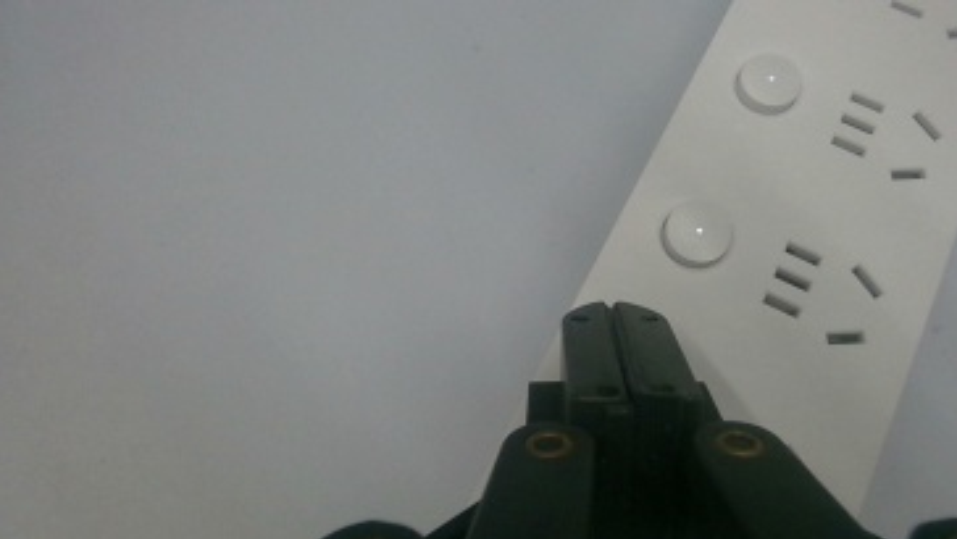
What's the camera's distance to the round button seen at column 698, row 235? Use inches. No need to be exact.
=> 5 inches.
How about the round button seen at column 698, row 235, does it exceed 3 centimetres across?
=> No.
